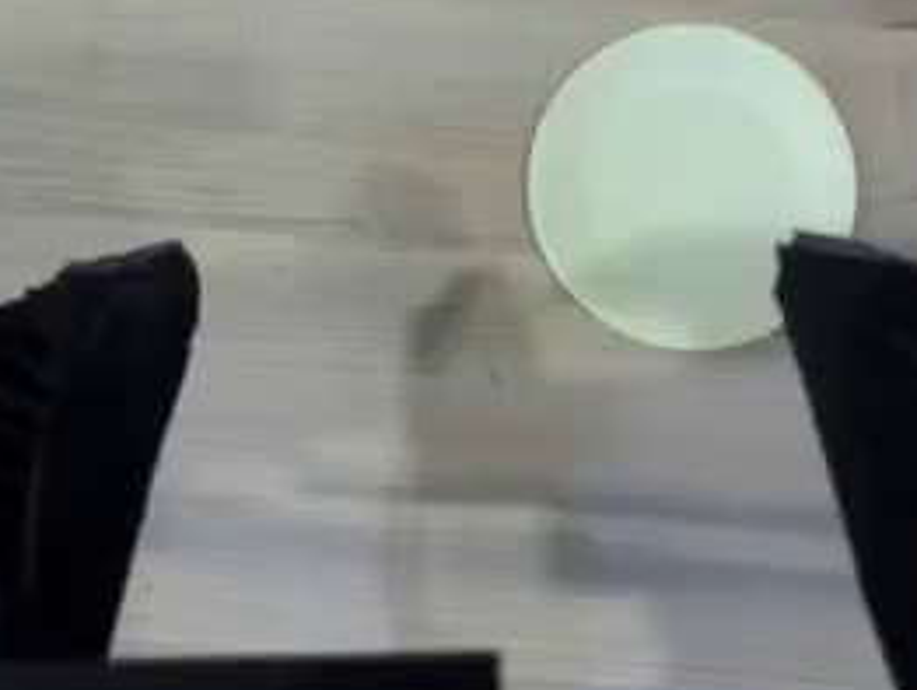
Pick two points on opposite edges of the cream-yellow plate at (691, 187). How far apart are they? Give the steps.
True span ≈ 11.5 cm
Opposite edges: (585, 313), (785, 55)
Span in the image = √((785 - 585)² + (313 - 55)²) = 326 px
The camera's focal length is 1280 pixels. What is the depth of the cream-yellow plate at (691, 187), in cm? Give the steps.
Depth = focal length × true span / span in the image = 1280 × 11.5 / 326 = 45.2 cm
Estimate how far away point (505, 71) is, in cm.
46.4
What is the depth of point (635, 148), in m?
0.453
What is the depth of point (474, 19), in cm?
46.6
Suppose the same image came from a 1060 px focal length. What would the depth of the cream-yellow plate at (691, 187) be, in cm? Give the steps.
Depth = focal length × true span / span in the image = 1060 × 11.5 / 326 = 37.4 cm
